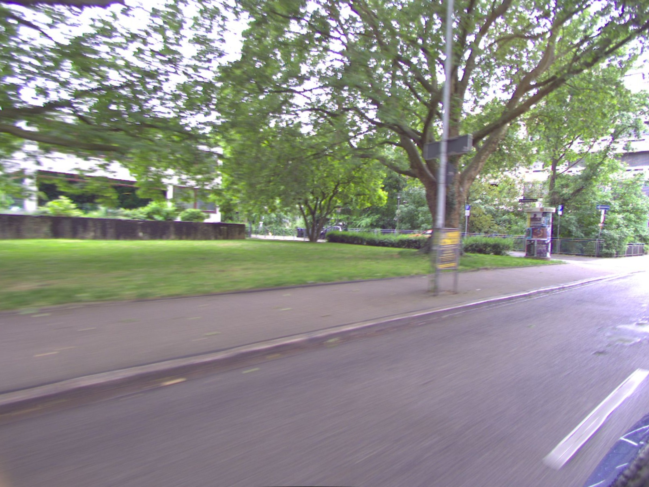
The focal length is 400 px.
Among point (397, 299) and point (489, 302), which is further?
point (489, 302)

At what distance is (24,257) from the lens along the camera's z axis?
40.1ft

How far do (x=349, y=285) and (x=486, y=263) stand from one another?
8.54 m

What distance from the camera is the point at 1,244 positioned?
16.5 meters

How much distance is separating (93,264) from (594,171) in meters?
31.9

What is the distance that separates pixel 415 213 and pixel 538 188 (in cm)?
1188

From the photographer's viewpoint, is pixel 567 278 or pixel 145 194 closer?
pixel 567 278

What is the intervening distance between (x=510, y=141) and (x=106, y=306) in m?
25.7

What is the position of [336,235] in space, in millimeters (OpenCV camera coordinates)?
(1035, -645, 34627)

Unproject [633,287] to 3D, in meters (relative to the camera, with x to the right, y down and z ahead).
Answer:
(9.54, 1.30, 12.82)

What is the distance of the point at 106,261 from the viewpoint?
1183cm

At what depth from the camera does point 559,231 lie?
31.9 metres

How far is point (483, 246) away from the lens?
87.9 feet

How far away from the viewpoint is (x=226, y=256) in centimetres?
1484

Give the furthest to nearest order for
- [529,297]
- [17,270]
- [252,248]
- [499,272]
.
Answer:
[252,248]
[499,272]
[529,297]
[17,270]

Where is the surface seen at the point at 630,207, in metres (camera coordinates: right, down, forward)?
(25.18, -2.88, 34.11)

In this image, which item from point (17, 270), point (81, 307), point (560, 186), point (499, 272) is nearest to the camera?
point (81, 307)

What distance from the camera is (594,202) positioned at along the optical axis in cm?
3168

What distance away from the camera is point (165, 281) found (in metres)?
8.17

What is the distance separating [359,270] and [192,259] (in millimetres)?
5864

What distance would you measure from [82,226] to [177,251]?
10.2 meters

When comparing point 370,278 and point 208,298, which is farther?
point 370,278

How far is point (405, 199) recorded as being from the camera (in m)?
44.3
